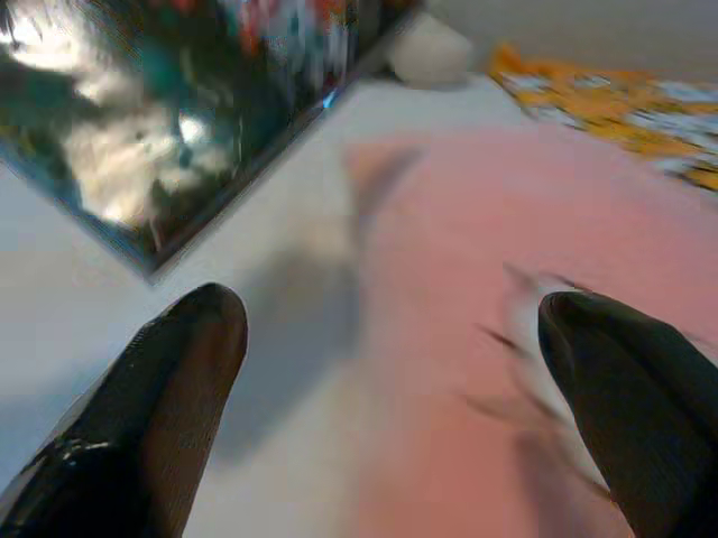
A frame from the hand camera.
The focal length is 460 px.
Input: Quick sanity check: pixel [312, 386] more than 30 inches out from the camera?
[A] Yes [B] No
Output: [B] No
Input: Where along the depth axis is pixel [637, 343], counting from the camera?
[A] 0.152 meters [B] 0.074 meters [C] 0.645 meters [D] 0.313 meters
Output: [B] 0.074 meters
